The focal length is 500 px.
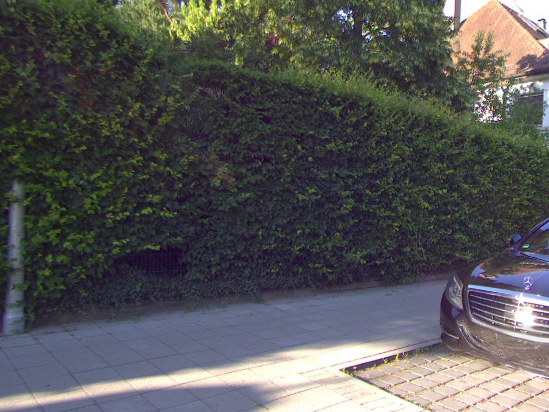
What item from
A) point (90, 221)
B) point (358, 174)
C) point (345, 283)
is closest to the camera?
point (90, 221)

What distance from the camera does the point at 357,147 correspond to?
7247mm

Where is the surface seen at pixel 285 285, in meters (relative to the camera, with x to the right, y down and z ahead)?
(0.16, 1.06, 6.94)

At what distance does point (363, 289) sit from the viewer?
768 centimetres

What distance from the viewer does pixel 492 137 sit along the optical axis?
988 centimetres

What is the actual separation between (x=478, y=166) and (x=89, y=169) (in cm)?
720

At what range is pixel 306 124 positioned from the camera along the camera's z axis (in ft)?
22.1

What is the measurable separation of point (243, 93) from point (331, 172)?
170cm

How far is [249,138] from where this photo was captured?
20.4 ft

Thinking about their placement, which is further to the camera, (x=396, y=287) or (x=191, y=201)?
(x=396, y=287)

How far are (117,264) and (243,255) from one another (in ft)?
5.53

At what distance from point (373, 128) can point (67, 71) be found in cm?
417

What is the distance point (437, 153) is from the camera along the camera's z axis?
8.45 m

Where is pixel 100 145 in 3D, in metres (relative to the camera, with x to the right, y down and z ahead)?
(-1.75, -0.59, 5.25)

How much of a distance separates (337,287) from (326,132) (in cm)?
236

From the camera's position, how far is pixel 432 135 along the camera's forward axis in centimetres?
827

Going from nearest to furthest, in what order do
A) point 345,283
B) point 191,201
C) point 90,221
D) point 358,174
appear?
1. point 90,221
2. point 191,201
3. point 358,174
4. point 345,283

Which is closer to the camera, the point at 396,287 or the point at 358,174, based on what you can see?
the point at 358,174

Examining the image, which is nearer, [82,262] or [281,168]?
[82,262]

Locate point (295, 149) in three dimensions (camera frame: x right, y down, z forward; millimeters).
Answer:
(287, -731, 6710)

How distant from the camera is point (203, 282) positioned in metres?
6.24

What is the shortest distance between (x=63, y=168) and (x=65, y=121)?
44cm

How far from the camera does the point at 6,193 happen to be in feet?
15.8
